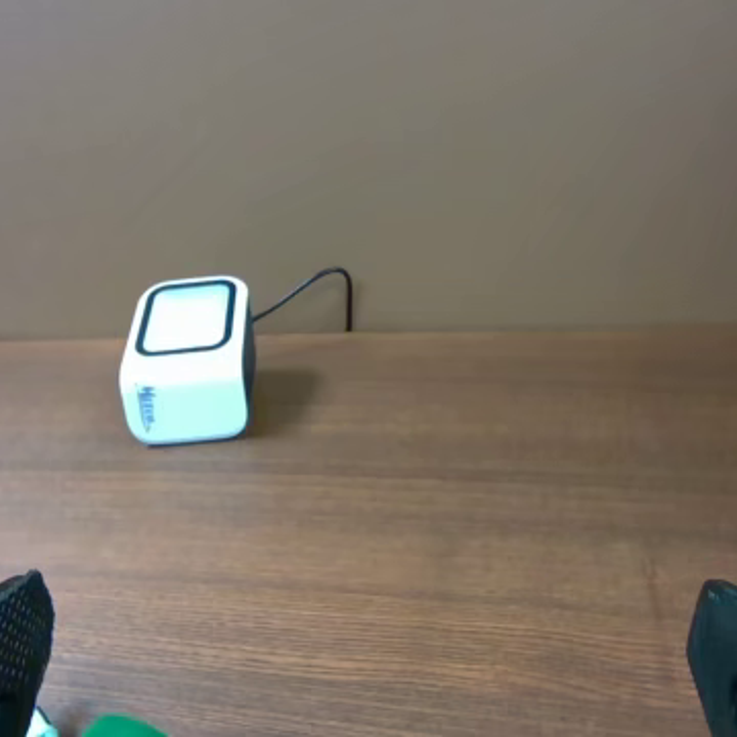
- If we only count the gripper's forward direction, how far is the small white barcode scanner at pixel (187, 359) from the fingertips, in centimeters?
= 35.9
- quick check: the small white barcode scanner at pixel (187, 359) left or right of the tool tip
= left
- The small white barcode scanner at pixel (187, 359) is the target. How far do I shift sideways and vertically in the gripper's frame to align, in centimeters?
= left: 13.3 / down: 12.0
